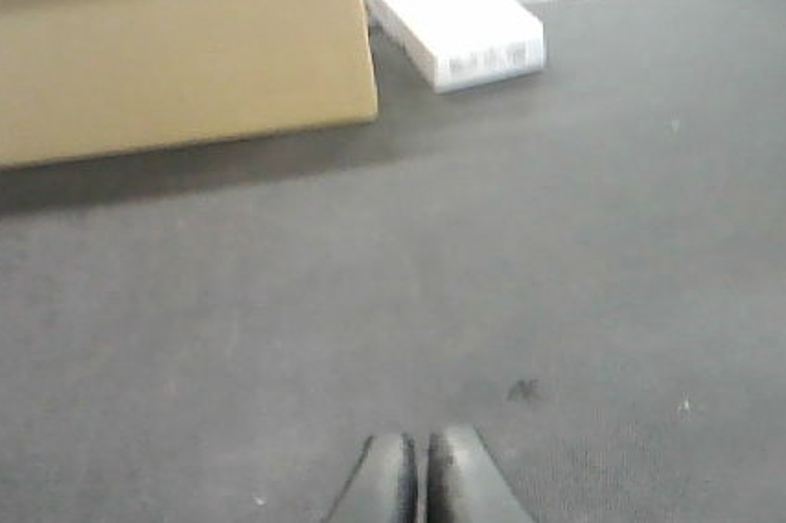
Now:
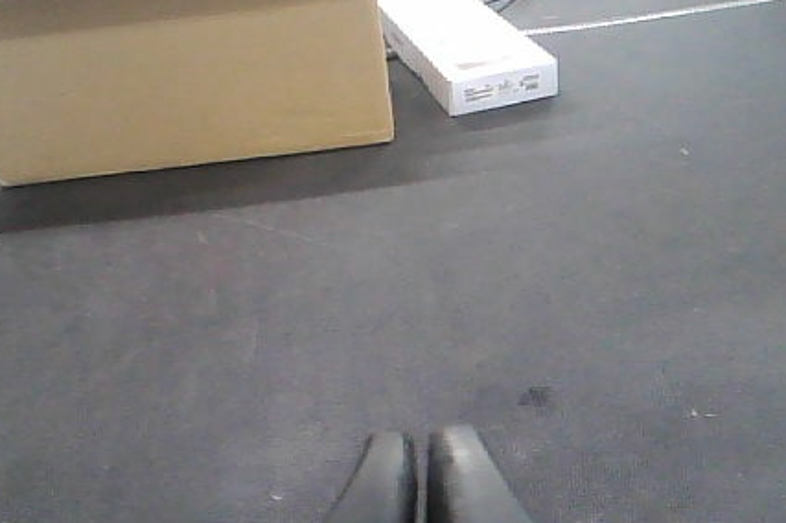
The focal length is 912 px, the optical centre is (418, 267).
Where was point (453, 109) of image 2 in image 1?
[438, 83]
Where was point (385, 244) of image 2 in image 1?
[369, 227]
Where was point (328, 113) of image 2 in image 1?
[309, 90]
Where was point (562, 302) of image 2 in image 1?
[551, 288]
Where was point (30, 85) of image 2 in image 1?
out of view
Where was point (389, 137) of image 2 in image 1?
[372, 114]
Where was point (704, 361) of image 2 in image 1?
[696, 349]
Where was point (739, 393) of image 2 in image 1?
[732, 382]
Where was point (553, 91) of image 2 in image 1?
[540, 62]
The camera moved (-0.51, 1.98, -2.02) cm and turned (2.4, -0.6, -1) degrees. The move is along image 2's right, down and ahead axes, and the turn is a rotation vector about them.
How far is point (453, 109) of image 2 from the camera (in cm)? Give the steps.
Match in image 1: (438, 83)
Lens distortion: small
With the camera's turn undone = (438, 83) rotated by (-2.4, 0.6, 1) degrees = (450, 123)
Disparity in y = 123 - 109 = 14 px
Pixels from centre = 123 - 267 = -144 px
Depth = (focal length * move down - pixels from centre * move ahead) / disparity = (912 * 1.98 - (-144) * (-2.02)) / 14 = (1805.76 - 290.88) / 14 = 1514.88 / 14 = 108.2 cm
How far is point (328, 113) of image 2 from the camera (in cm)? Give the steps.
Match in image 1: (309, 90)
Lens distortion: small
With the camera's turn undone = (309, 90) rotated by (-2.4, 0.6, 1) degrees = (322, 128)
Disparity in y = 128 - 113 = 15 px
Pixels from centre = 128 - 267 = -139 px
Depth = (focal length * move down - pixels from centre * move ahead) / disparity = (912 * 1.98 - (-139) * (-2.02)) / 15 = (1805.76 - 280.78) / 15 = 1524.98 / 15 = 101.7 cm
